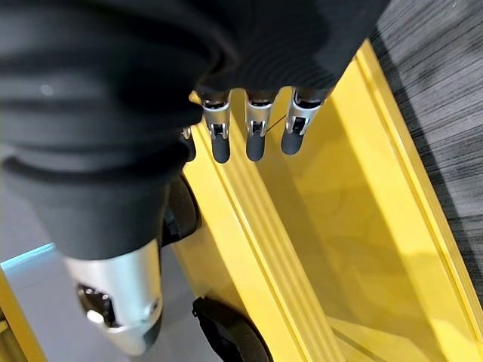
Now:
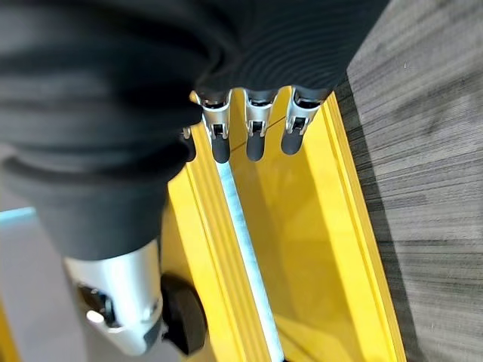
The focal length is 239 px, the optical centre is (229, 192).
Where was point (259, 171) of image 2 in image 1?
[288, 159]
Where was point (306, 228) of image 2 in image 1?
[355, 218]
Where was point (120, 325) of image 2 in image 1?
on the gripper
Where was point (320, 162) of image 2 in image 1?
[367, 137]
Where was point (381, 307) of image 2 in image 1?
[465, 299]
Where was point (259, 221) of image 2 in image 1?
[293, 215]
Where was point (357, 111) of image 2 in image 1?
[396, 71]
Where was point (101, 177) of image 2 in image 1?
on the gripper
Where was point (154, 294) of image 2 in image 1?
on the gripper
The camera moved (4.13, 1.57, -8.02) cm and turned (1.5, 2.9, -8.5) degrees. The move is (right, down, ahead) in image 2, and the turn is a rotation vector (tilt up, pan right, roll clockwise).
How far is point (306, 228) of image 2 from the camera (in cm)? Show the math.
Match in image 1: (355, 218)
Lens distortion: small
With the camera's turn undone = (355, 218) rotated by (-1.5, -2.9, 8.5) degrees = (335, 241)
Disparity in x = 335 - 306 = 29 px
Pixels from centre = 335 - 229 = 106 px
Depth = (focal length * move right - pixels from centre * move ahead) / disparity = (239 * 4.13 - 106 * (-8.02)) / 29 = (987.07 - (-850.12)) / 29 = 1837.19 / 29 = 63.4 cm
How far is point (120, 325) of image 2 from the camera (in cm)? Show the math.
Match in image 1: it moves with the camera, so can't triangulate
Depth: about 9.4 cm
